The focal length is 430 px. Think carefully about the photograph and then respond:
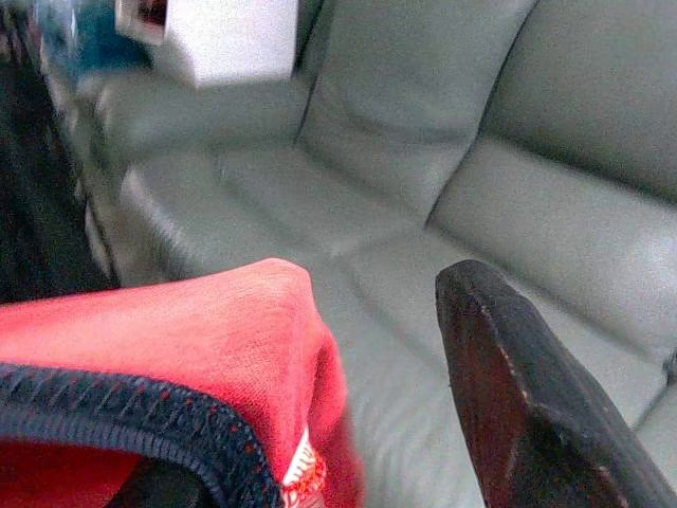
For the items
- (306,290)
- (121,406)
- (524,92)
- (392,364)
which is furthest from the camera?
(524,92)

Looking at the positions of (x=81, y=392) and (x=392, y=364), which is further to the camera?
(x=392, y=364)

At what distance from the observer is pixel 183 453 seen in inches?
2.50

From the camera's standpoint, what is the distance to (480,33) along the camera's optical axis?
0.86m

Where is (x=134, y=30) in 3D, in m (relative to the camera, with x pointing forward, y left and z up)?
(1.099, 0.528, 0.566)

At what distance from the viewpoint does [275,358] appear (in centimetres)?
8.5

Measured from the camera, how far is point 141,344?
8.2cm

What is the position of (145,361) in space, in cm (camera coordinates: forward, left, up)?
(7.6, 3.4, -2.0)

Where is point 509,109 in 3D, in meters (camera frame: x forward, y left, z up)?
(0.873, -0.346, 0.287)

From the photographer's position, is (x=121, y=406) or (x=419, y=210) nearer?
(x=121, y=406)

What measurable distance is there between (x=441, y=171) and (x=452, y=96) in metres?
0.16

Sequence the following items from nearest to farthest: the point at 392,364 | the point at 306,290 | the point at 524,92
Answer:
the point at 306,290, the point at 392,364, the point at 524,92

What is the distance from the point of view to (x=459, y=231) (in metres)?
0.90

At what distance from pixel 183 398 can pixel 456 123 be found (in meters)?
0.96

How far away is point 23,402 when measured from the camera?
2.56 inches

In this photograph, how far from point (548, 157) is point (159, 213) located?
2.585 feet

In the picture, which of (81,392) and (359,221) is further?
(359,221)

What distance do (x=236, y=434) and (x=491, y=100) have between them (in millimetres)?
962

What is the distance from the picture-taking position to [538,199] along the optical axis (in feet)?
2.71

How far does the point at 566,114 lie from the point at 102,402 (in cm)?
91.8

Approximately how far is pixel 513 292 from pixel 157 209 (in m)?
0.90

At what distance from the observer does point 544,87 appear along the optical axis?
0.82 metres

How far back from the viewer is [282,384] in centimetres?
8.4
